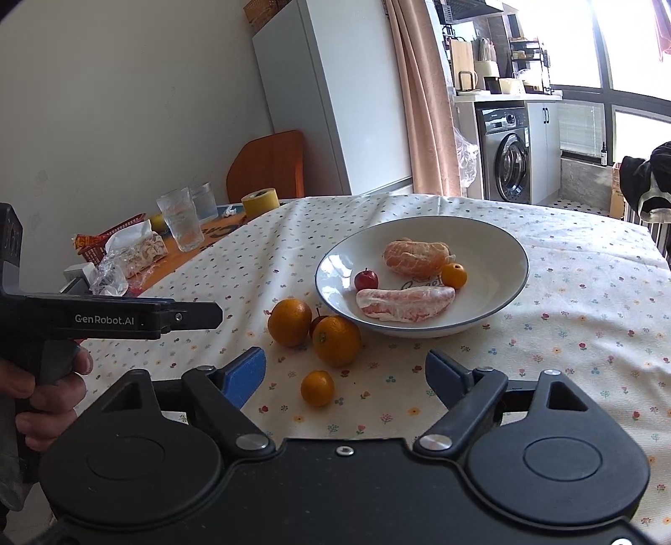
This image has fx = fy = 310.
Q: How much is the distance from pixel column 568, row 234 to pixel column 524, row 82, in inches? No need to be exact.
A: about 94 inches
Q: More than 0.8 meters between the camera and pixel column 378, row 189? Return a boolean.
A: true
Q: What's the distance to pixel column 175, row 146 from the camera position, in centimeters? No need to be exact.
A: about 117 centimeters
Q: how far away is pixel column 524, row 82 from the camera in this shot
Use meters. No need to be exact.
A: about 1.83 meters
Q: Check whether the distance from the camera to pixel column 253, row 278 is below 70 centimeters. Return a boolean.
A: true
